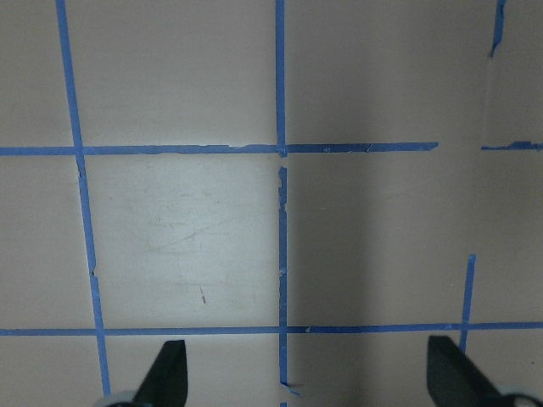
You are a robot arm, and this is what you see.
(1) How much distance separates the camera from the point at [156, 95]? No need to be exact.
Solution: 45 cm.
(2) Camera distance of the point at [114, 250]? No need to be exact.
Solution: 50 cm.
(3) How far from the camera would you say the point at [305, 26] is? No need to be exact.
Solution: 44 cm.
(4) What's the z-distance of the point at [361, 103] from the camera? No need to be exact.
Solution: 46 cm.
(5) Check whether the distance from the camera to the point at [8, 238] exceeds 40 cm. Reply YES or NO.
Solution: YES.
